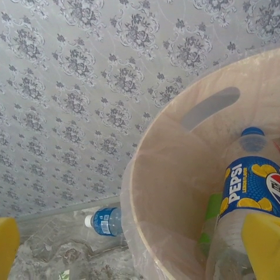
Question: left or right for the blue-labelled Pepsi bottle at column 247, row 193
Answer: right

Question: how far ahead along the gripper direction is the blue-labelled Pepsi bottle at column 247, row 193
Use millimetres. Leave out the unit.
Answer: 89

